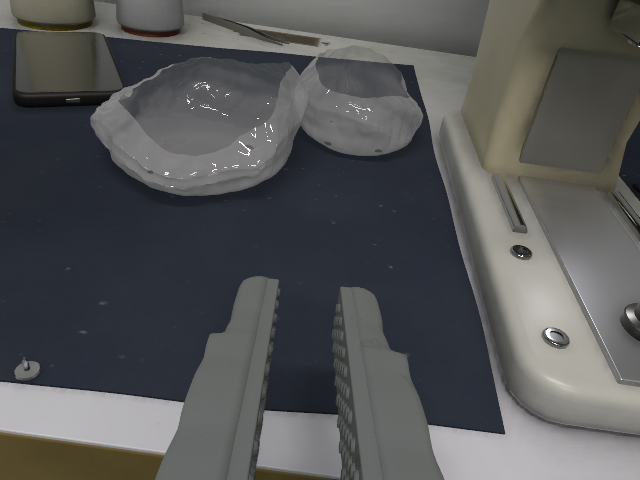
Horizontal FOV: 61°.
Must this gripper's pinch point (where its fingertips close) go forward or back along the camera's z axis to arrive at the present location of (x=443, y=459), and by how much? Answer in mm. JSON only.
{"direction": "forward", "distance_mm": 27}

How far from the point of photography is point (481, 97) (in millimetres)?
378

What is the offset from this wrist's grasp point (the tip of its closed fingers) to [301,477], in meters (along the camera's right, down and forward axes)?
(-0.002, 0.060, 0.017)

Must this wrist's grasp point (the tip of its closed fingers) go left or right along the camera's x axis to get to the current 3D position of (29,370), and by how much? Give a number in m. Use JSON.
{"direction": "left", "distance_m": 0.102}

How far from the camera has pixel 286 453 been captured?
18.8 centimetres

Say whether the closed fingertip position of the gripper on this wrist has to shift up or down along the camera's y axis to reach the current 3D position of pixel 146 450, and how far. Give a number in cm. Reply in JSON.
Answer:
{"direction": "down", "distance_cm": 5.0}

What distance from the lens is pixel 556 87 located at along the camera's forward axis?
0.311 meters

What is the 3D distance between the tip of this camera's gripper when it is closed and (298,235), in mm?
132

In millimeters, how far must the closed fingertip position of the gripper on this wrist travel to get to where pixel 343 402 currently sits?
48

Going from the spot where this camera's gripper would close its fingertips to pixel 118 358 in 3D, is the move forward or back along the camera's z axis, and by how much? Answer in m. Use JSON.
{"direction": "forward", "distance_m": 0.045}

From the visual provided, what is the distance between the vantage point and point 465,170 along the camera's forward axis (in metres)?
0.345

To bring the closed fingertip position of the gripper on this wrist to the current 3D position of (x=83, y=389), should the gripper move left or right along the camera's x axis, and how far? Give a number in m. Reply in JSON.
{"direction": "left", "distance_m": 0.082}

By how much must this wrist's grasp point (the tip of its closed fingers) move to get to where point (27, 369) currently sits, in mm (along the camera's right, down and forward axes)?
(-103, 27, 33)

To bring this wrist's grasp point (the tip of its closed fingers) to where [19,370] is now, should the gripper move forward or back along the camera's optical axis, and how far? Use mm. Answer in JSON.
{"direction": "forward", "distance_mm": 33}

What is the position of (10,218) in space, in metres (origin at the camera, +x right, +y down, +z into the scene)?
(-0.157, -0.011, 0.278)

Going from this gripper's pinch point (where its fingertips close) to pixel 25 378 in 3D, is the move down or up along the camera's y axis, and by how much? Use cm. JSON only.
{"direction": "down", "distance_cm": 3.0}

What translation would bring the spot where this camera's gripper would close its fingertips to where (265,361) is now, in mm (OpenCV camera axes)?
(-8, 6, -48)
